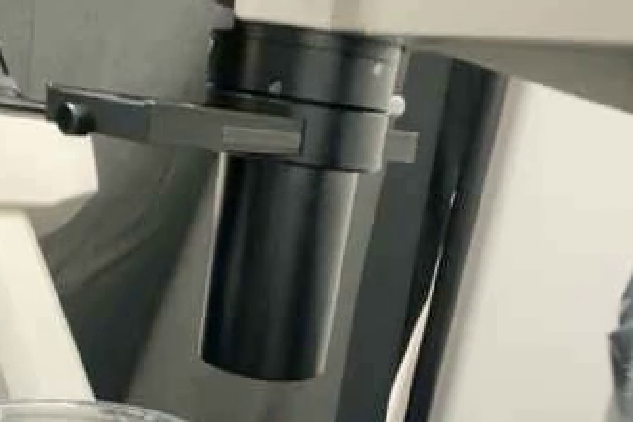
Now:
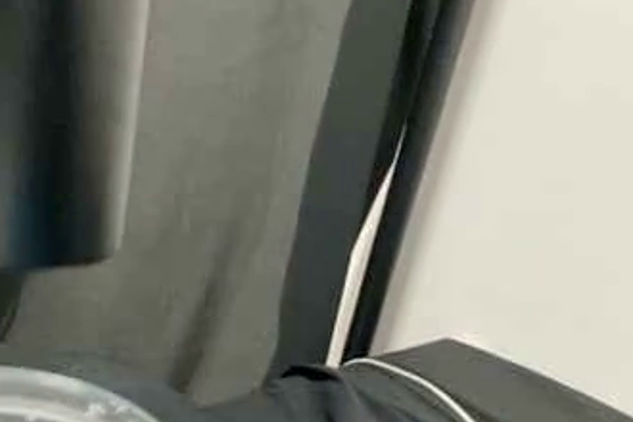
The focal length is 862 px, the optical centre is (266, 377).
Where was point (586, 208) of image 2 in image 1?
[593, 332]
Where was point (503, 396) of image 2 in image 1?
out of view
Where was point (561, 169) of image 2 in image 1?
[569, 302]
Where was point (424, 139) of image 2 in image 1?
[452, 283]
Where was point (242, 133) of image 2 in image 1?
hidden
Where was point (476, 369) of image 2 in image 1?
out of view
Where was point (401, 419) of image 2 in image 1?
out of view
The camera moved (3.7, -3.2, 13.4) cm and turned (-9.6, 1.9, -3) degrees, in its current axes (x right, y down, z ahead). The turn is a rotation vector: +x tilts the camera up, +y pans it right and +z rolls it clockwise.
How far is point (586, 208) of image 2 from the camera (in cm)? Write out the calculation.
In image 1: (593, 332)
Lens distortion: small
Without the rotation = (593, 332) rotated by (9.6, -1.9, 3) degrees = (573, 203)
Shift in x = 573 - 586 = -13 px
Pixels from centre = 573 - 266 = 307 px
Depth = (focal length · move right - pixels from centre · move ahead) / shift = (862 · 3.7 - 307 · 13.4) / (-13) = (3189.4 - 4113.8) / (-13) = -924.4 / (-13) = 71.1 cm
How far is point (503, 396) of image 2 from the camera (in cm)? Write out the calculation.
In image 1: out of view, so can't triangulate
Estimated depth ≈ 72.3 cm
